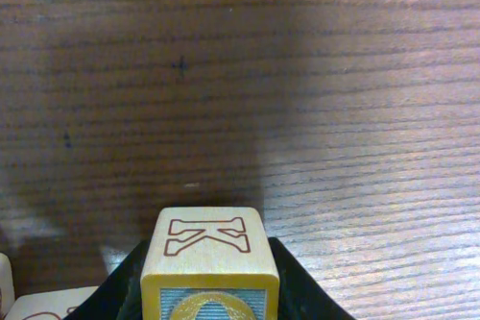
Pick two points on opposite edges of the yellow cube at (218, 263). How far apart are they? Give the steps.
True size ≈ 3.0 cm
Endpoints: (145, 263), (275, 263)
Apparent size = 275 - 145 = 130 px
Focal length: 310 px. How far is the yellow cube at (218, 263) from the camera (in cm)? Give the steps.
Distance from the camera = focal length * true size / apparent size = 310 * 3.0 / 130 = 7.2 cm
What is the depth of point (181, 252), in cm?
7.5
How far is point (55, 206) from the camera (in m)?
0.09
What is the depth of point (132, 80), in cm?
8.6
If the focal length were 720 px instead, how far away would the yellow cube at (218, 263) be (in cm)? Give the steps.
Distance from the camera = focal length * true size / apparent size = 720 * 3.0 / 130 = 16.6 cm
